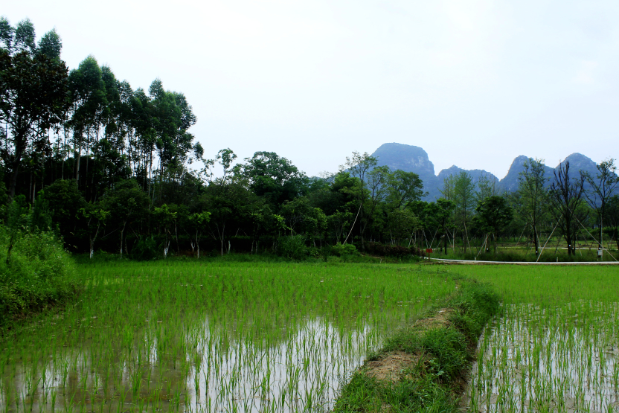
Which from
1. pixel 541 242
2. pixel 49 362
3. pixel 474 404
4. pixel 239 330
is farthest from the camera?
pixel 541 242

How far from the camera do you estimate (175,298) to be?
7805mm

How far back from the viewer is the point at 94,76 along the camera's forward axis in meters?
22.3

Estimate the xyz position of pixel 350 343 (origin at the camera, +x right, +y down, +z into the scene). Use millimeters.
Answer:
(541, 1758, 4777)

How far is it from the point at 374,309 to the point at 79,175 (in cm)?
2499

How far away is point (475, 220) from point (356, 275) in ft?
54.7

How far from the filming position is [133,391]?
11.3 ft

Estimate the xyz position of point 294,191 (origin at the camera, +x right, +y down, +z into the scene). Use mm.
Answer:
(-1000, -1088, 26630)

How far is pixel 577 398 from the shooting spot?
10.9ft

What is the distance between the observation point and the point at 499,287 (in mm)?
9765

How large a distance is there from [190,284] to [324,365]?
6311mm

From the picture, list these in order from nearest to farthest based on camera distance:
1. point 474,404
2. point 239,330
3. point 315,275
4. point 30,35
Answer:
point 474,404
point 239,330
point 315,275
point 30,35

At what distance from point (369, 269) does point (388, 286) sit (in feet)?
17.7

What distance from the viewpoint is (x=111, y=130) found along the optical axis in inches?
1021

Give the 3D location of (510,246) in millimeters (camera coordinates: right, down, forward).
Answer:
(19836, 3972, 35409)

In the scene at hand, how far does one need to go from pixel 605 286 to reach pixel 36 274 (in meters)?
13.4

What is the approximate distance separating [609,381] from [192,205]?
19.6 meters

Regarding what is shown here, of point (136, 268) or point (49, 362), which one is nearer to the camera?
point (49, 362)

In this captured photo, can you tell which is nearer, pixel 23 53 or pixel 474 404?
pixel 474 404

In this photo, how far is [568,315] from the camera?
6.46m

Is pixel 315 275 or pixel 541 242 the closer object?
pixel 315 275

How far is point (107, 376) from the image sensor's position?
12.3ft

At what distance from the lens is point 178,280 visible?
1038 cm
